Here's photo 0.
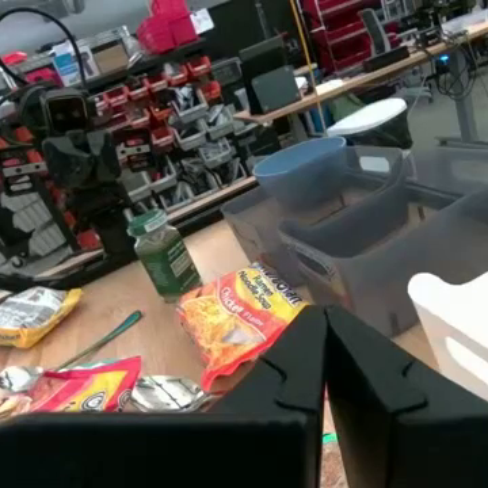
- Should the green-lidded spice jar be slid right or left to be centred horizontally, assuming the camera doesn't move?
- Right.
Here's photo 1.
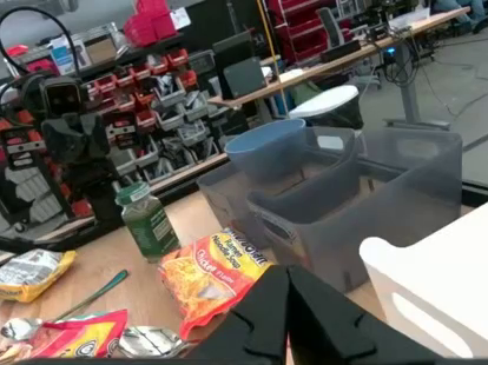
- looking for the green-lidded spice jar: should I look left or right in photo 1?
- Left.
